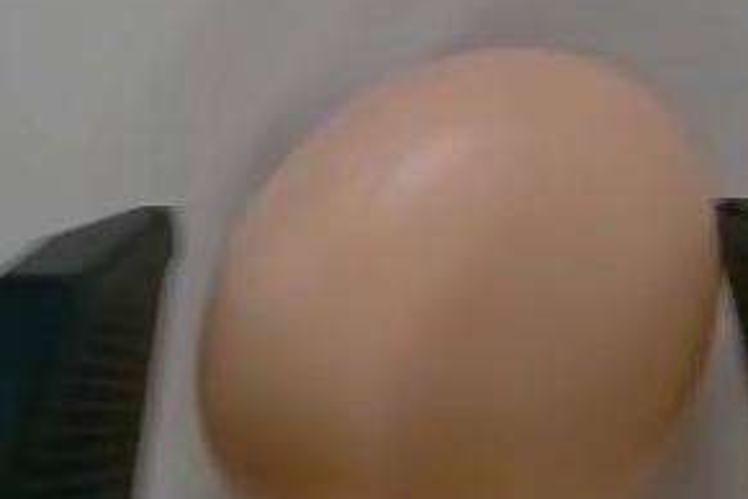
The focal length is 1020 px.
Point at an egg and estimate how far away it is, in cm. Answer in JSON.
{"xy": [453, 340], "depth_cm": 7.6}
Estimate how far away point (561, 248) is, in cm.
8.0
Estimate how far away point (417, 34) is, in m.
0.12
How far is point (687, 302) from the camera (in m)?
0.08
